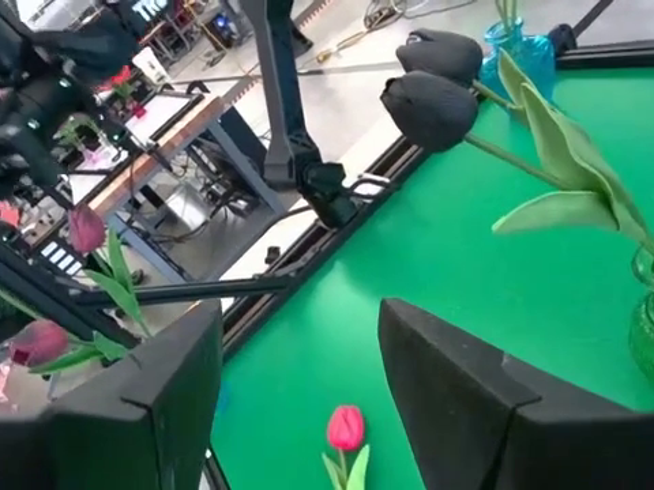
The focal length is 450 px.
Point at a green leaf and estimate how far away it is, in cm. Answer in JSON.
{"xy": [578, 208], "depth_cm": 21.5}
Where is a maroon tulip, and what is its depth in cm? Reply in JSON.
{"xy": [87, 238], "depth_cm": 43.0}
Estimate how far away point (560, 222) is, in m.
0.210
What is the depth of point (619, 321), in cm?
37.6
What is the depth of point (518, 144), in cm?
59.2
